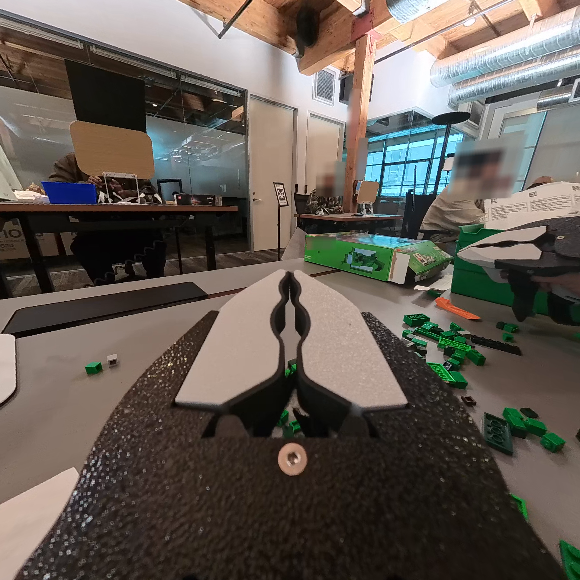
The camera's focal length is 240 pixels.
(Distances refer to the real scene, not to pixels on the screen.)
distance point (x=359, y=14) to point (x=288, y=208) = 2.60 m.
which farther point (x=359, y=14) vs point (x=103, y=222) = Point (x=359, y=14).
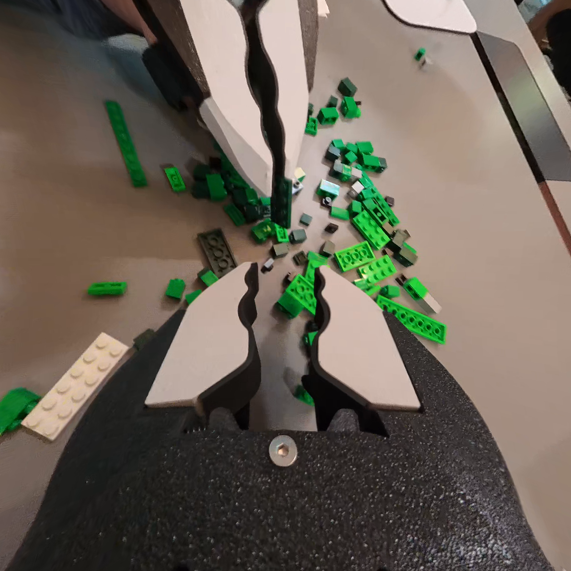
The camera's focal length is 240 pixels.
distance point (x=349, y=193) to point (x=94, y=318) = 0.20 m.
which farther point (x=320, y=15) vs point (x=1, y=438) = Point (x=320, y=15).
